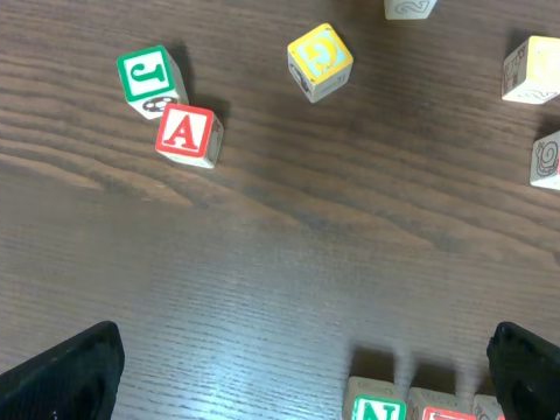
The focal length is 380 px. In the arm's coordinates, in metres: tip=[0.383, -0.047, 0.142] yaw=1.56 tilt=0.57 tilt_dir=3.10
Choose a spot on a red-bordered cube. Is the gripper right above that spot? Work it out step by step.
Red-bordered cube: at (189, 135)
Where the gripper would land: (295, 288)
Offset right in the image ≈ -0.064 m
Offset up in the image ≈ 0.090 m
Image right, in the arm's axes = (cos(yaw), sin(yaw)) = (cos(1.56), sin(1.56)) = (0.011, 1.000)
Image up, in the arm's axes = (-sin(yaw), cos(yaw)) = (-1.000, 0.011)
Move = offset right · image right + offset up · image up = -0.064 · (0.011, 1.000) + 0.090 · (-1.000, 0.011) = (-0.091, -0.063) m
New position = tip + move = (0.383, -0.047) + (-0.091, -0.063) = (0.292, -0.110) m
Distance to move = √((-0.091)² + (-0.063)²) = 0.111 m
Lined up (within 0.02 m)? 0.111 ≥ 0.02, so no
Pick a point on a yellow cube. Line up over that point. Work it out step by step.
Yellow cube: at (541, 63)
Where the gripper would land: (295, 288)
Offset right in the image ≈ 0.148 m
Offset up in the image ≈ 0.139 m
Image right, in the arm's axes = (cos(yaw), sin(yaw)) = (cos(1.56), sin(1.56)) = (0.011, 1.000)
Image up, in the arm's axes = (-sin(yaw), cos(yaw)) = (-1.000, 0.011)
Move = offset right · image right + offset up · image up = 0.148 · (0.011, 1.000) + 0.139 · (-1.000, 0.011) = (-0.137, 0.150) m
New position = tip + move = (0.383, -0.047) + (-0.137, 0.150) = (0.246, 0.103) m
Distance to move = √((-0.137)² + 0.150²) = 0.203 m
Lined up to begin with (within 0.02 m)? 0.203 ≥ 0.02, so no
